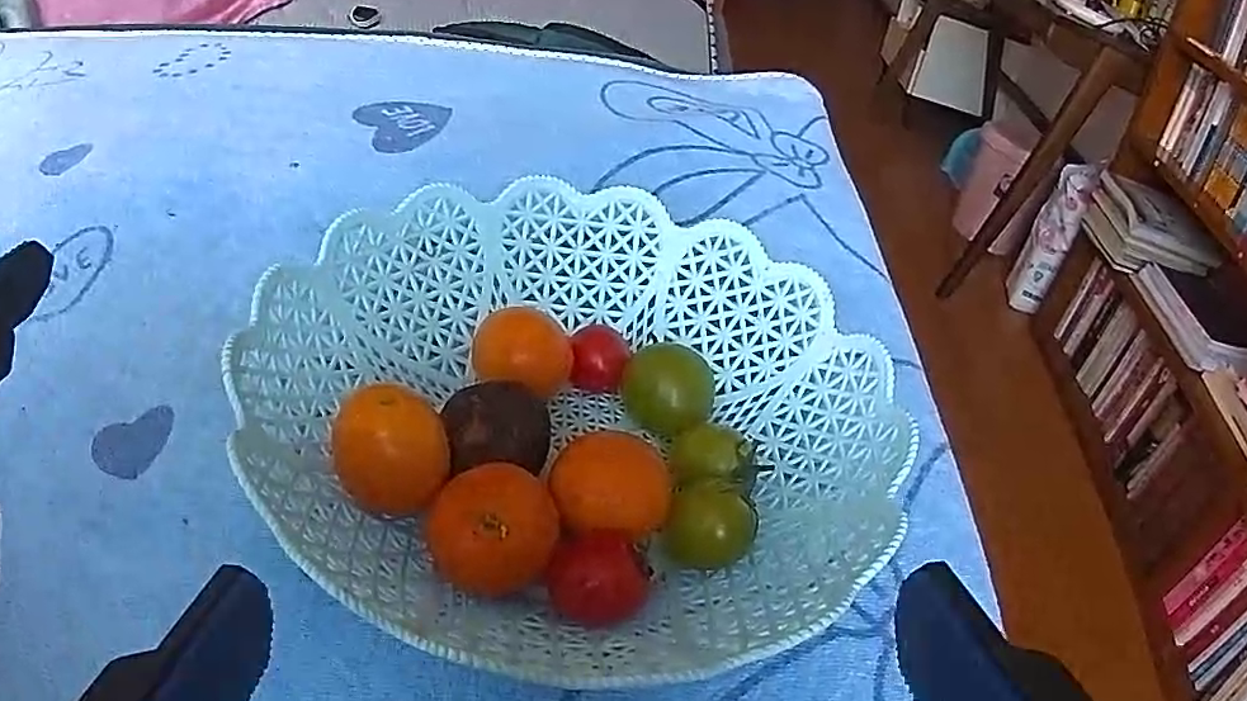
Ignoring the half of the frame that the part of the basket at pixel (x=397, y=288) is missing from, which half remains to look at, left or right?
A) right B) left
B) left
Trimming one side off the image so that the basket at pixel (x=397, y=288) stays in, which side goes, the right or left?
A) right B) left
A) right
With zero at the image's left edge, would a horizontal ruler reading at the green fruit at pixel (x=714, y=522) exceed one at the dark fruit at pixel (x=490, y=420)?
A) no B) yes
B) yes
If a robot that mixes up left and right were told to grab the one on the left in this view, which of the dark fruit at pixel (x=490, y=420) or the green fruit at pixel (x=714, y=522) would it grab?
A) the dark fruit B) the green fruit
B) the green fruit
